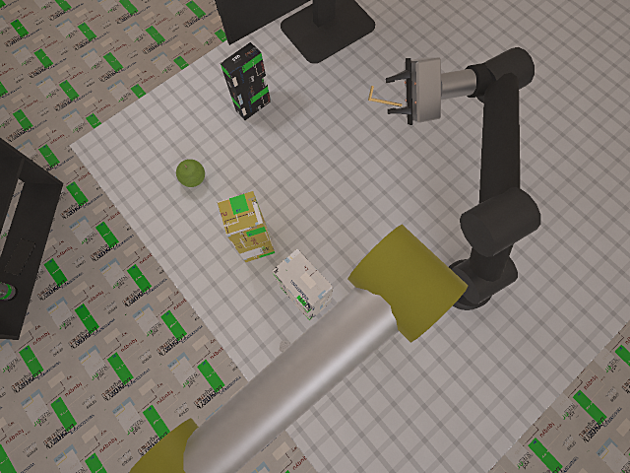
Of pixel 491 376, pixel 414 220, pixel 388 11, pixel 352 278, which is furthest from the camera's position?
pixel 388 11

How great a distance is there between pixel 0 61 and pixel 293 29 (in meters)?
1.785

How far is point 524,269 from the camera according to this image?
0.915m

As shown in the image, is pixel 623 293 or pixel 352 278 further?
pixel 623 293

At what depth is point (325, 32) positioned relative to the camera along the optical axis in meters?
1.113

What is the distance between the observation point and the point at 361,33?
110.8 cm

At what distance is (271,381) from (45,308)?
170.1 centimetres

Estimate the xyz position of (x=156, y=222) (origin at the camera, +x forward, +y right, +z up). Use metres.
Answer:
(0.964, -0.370, 0.033)

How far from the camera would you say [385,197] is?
973 mm

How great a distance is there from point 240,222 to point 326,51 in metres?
0.599

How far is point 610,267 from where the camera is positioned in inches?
35.95

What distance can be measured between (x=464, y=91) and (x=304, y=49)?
1.578 ft

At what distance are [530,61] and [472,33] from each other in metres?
0.380

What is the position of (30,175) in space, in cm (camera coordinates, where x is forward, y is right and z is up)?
(174.8, -120.2, 25.5)

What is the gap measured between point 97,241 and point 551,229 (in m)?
1.663

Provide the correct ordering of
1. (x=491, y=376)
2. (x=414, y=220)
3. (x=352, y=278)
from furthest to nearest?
(x=414, y=220) → (x=491, y=376) → (x=352, y=278)

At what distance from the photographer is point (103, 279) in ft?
5.571

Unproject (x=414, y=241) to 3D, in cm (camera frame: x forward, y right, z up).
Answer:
(32.7, 7.9, -0.4)

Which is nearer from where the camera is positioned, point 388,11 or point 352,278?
point 352,278

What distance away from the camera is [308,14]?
113.2 centimetres

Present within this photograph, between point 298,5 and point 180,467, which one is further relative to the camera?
point 298,5

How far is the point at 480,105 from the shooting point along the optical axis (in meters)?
1.045

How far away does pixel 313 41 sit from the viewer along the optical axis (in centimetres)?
110.3
